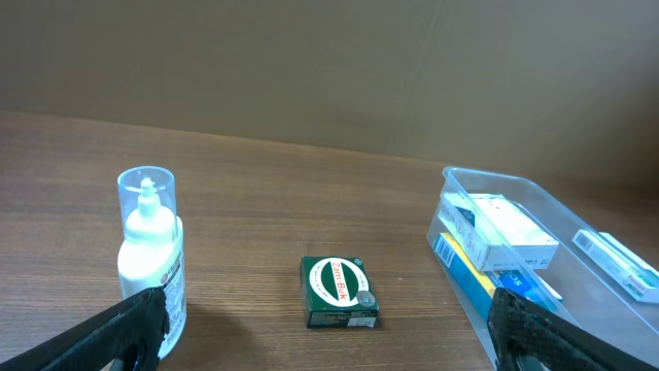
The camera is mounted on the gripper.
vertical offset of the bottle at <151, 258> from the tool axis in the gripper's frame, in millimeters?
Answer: Down: 52 millimeters
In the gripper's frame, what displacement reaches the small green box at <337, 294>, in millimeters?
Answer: Right: 5 millimeters / down: 142 millimeters / forward: 151 millimeters
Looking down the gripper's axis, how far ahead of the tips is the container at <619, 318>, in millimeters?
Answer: 152 millimeters
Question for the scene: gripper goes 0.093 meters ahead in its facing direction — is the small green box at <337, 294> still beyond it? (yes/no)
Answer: Yes
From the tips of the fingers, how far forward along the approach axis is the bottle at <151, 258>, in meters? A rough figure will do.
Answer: 0.09 meters
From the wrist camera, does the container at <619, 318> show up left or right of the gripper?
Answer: Right
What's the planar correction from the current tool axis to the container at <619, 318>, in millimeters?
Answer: Right: 268 millimeters / down: 174 millimeters
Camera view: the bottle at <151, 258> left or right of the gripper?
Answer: Left
